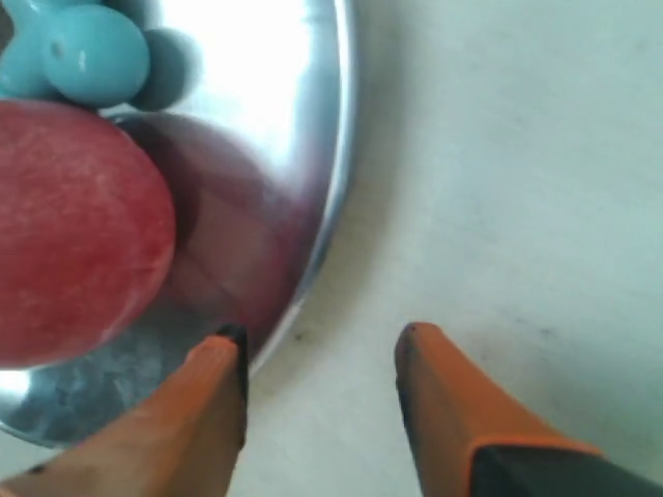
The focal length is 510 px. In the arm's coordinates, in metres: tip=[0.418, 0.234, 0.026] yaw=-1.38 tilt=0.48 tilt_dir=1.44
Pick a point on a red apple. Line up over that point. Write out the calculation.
Red apple: at (88, 216)
Where the gripper would land: (388, 304)
Error right in the image ≈ -0.069 m
Error up in the image ≈ 0.029 m
Image right, in the arm's axes = (cos(yaw), sin(yaw)) = (cos(-1.38), sin(-1.38)) = (0.190, -0.982)
Image up, in the arm's axes = (-sin(yaw), cos(yaw)) = (0.982, 0.190)
Move = error right * image right + error up * image up = -0.069 * (0.190, -0.982) + 0.029 * (0.982, 0.190) = (0.015, 0.073) m
Target = tip + move = (0.418, 0.234) + (0.015, 0.073) = (0.433, 0.307) m
Length of the move = sqrt(0.015^2 + 0.073^2) = 0.075 m
Lined up before the move (within 0.02 m)? 0.075 >= 0.02, so no
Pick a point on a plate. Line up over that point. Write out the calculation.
Plate: at (242, 113)
Where the gripper would land: (388, 304)
Error right in the image ≈ -0.051 m
Error up in the image ≈ 0.058 m
Image right, in the arm's axes = (cos(yaw), sin(yaw)) = (cos(-1.38), sin(-1.38)) = (0.190, -0.982)
Image up, in the arm's axes = (-sin(yaw), cos(yaw)) = (0.982, 0.190)
Move = error right * image right + error up * image up = -0.051 * (0.190, -0.982) + 0.058 * (0.982, 0.190) = (0.047, 0.061) m
Target = tip + move = (0.418, 0.234) + (0.047, 0.061) = (0.465, 0.295) m
Length of the move = sqrt(0.047^2 + 0.061^2) = 0.077 m
Lined up before the move (within 0.02 m)? 0.077 >= 0.02, so no
